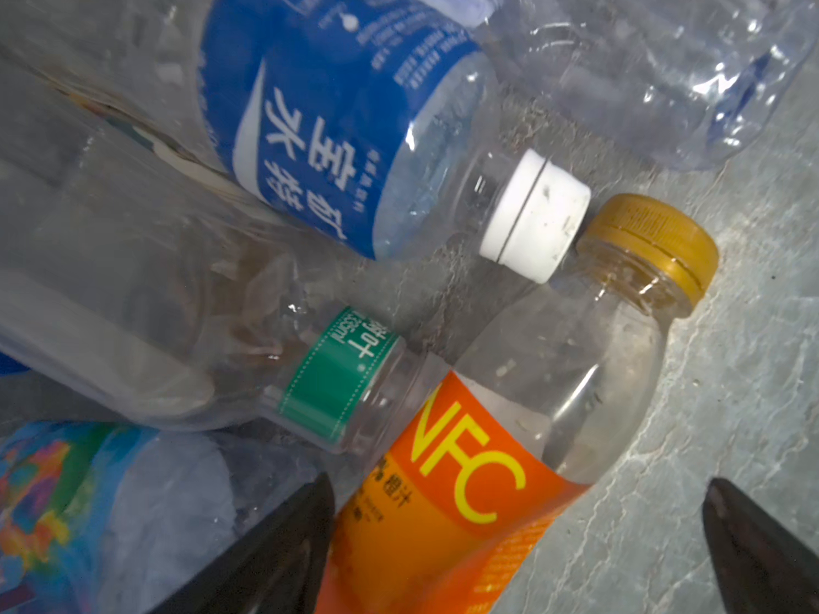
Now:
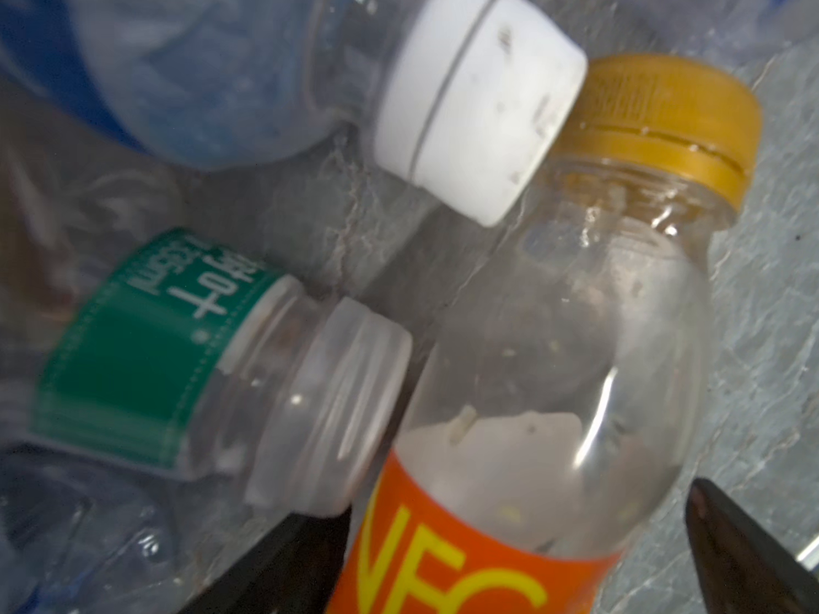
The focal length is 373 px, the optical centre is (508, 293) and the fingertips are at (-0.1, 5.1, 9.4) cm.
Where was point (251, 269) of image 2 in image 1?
[384, 332]
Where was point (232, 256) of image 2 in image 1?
[374, 323]
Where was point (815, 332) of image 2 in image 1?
[804, 350]
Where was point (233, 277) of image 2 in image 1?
[376, 336]
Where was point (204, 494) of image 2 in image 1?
[342, 463]
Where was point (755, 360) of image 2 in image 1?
[755, 375]
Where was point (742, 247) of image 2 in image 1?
[729, 287]
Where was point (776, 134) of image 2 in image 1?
[742, 205]
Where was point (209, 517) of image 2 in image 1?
[339, 473]
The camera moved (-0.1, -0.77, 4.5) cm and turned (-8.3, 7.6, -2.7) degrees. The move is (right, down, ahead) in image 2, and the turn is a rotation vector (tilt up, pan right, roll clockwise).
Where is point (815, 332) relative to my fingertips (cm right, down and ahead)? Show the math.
Same point in image 1: (804, 350)
Lens distortion: small
Corrected for the turn = (804, 350) rotated by (8.3, -7.6, 2.7) degrees = (726, 304)
Shift in x = 726 - 815 = -89 px
Pixels from centre = 726 - 508 = 218 px
Depth = (focal length * move right - pixels from centre * move ahead) / shift = (373 * (-0.1) - 218 * 4.5) / (-89) = (-37.3 - 981) / (-89) = -1018.3 / (-89) = 11.4 cm
Right of the camera = (x - centre x) * depth / focal length = (815 - 508) * 11.4 / 373 = 9.4 cm
Down from the camera = (y - centre y) * depth / focal length = (332 - 293) * 11.4 / 373 = 1.2 cm
From the fingertips = (right, down, depth) - fingertips = (9.4, 1.2, 11.4) - (-0.1, 5.1, 9.4) = (9.5, -3.9, 2.0) cm
Between the fingers? no
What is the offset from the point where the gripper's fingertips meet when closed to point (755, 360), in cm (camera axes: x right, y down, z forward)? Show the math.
Same point in image 1: (755, 375)
Lens distortion: small
Corrected for the turn = (755, 375) rotated by (8.3, -7.6, 2.7) degrees = (682, 325)
Shift in x = 682 - 755 = -73 px
Pixels from centre = 682 - 508 = 174 px
Depth = (focal length * move right - pixels from centre * move ahead) / shift = (373 * (-0.1) - 174 * 4.5) / (-73) = (-37.3 - 783) / (-73) = -820.3 / (-73) = 11.2 cm
Right of the camera = (x - centre x) * depth / focal length = (755 - 508) * 11.2 / 373 = 7.4 cm
Down from the camera = (y - centre y) * depth / focal length = (360 - 293) * 11.2 / 373 = 2.0 cm
From the fingertips = (right, down, depth) - fingertips = (7.4, 2.0, 11.2) - (-0.1, 5.1, 9.4) = (7.5, -3.1, 1.8) cm
Between the fingers? no
